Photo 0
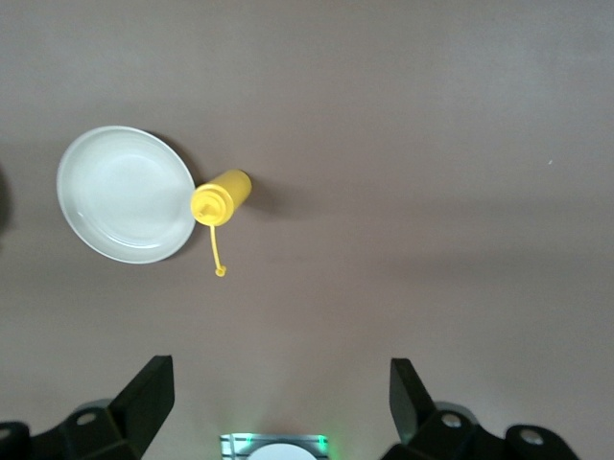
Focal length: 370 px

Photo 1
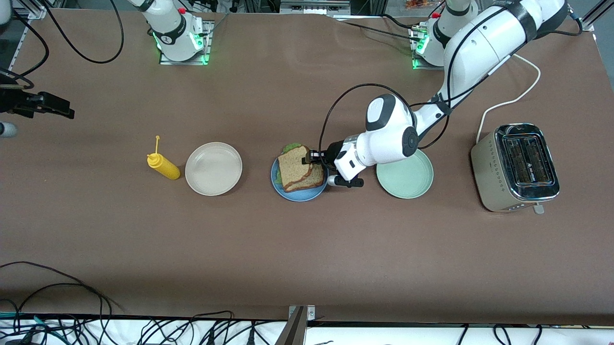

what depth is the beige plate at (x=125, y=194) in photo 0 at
~0.543 meters.

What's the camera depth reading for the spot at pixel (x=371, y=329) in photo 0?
~0.608 meters.

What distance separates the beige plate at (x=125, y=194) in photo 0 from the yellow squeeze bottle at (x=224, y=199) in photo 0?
~0.234 meters.

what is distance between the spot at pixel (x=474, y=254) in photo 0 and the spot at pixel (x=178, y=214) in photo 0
~0.448 meters.

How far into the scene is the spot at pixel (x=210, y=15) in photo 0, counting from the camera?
~0.473 meters.

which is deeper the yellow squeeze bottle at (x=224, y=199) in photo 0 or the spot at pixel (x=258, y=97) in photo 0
The spot at pixel (x=258, y=97) in photo 0.

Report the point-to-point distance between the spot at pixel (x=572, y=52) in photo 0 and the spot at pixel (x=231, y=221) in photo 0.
~0.514 meters.

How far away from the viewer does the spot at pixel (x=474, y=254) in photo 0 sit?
~0.564 meters.

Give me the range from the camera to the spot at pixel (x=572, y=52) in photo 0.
~0.478 meters.

